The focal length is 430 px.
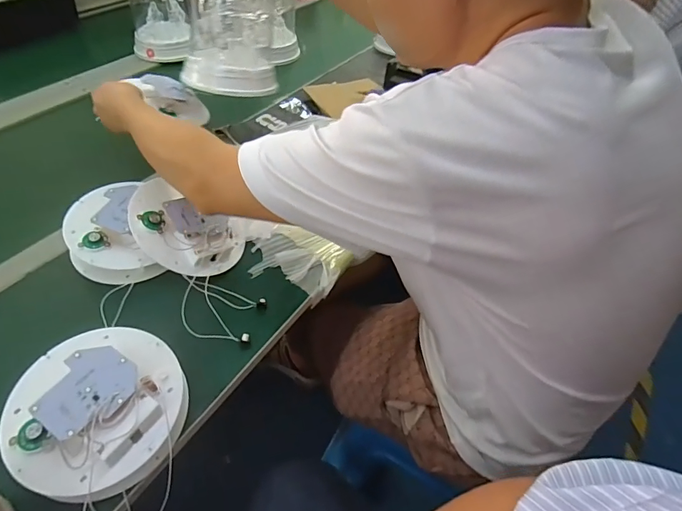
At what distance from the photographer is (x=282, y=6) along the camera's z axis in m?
0.899

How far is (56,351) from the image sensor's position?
0.411 metres

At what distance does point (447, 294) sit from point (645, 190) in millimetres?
196

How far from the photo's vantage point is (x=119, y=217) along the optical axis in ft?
1.645

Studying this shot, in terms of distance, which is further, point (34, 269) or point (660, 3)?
point (660, 3)

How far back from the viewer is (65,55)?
980mm

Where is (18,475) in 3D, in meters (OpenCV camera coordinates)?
(-0.265, 0.180, 0.343)

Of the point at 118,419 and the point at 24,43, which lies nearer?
the point at 118,419

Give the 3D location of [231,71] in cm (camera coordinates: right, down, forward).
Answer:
(-16.2, -27.3, 61.5)

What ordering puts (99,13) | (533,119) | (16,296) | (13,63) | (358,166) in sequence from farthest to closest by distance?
1. (99,13)
2. (13,63)
3. (16,296)
4. (358,166)
5. (533,119)

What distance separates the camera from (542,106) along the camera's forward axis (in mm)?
318

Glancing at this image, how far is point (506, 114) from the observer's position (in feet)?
1.059

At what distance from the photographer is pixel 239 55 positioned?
633mm

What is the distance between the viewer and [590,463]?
0.898 ft

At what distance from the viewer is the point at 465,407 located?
530 mm

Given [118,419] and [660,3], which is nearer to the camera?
[118,419]

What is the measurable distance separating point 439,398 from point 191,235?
377mm

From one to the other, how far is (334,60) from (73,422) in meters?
1.182

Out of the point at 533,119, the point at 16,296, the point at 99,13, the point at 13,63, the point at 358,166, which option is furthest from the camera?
the point at 99,13

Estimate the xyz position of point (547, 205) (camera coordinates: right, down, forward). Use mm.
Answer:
(155, -39, 333)

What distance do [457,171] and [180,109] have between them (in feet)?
1.706

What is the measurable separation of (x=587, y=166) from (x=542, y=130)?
4.4cm

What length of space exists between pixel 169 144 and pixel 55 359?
24.5 cm
